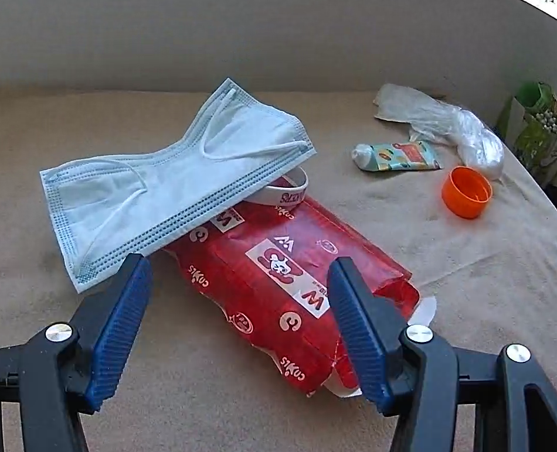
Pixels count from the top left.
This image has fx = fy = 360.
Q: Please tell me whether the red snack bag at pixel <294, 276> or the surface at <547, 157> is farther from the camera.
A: surface at <547, 157>
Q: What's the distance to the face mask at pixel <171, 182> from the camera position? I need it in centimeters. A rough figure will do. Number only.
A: 22
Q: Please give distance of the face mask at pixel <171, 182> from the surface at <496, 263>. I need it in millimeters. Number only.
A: 277
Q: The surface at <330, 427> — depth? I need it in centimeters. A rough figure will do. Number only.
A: 18
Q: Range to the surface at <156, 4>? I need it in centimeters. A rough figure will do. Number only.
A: 28
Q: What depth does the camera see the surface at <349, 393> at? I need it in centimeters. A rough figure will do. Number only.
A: 17
